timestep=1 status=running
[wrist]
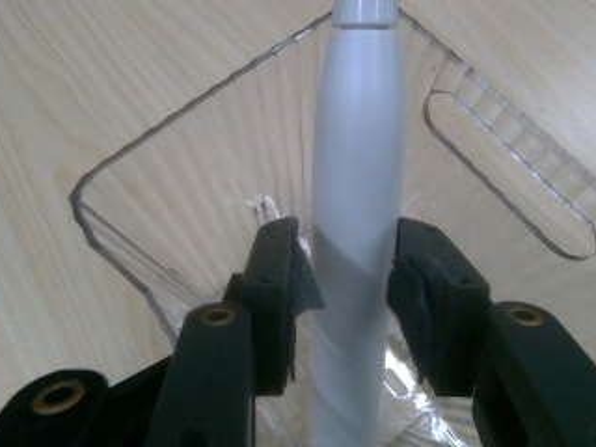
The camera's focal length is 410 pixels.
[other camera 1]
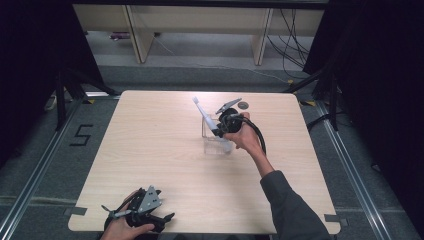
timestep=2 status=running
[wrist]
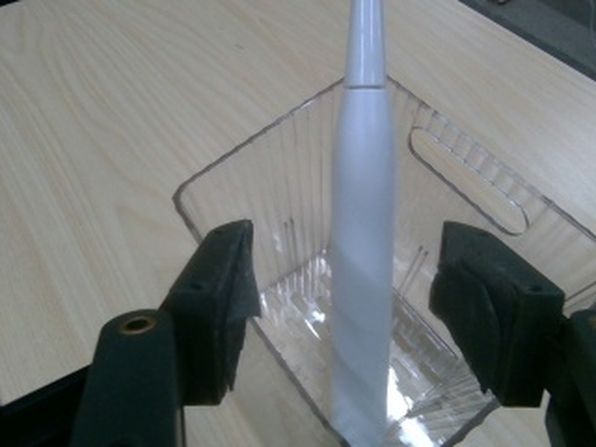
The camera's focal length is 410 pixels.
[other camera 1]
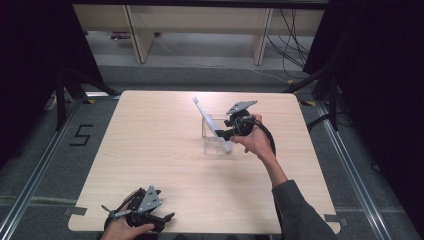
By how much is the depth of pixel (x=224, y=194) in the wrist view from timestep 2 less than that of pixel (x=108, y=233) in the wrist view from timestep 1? 0.043 m
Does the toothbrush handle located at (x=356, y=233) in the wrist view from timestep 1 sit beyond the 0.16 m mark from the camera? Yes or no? no
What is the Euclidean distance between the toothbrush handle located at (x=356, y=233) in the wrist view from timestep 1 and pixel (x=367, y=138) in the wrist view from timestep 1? about 0.020 m
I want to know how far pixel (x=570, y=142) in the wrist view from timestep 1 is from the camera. about 0.224 m
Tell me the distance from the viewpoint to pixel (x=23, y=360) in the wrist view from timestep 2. about 0.214 m
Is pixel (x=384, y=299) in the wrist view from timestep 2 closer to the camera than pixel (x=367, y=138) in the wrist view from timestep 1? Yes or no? no
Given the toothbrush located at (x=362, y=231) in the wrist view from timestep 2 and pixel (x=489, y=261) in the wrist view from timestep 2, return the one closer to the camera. pixel (x=489, y=261) in the wrist view from timestep 2
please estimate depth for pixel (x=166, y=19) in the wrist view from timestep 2 about 0.369 m
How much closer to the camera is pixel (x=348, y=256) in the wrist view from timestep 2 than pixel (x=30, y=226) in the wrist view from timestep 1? 0.051 m
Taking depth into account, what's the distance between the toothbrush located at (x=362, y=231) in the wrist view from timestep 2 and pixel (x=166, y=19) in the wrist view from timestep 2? about 0.324 m
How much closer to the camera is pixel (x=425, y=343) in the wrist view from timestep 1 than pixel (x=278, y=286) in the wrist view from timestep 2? 0.154 m
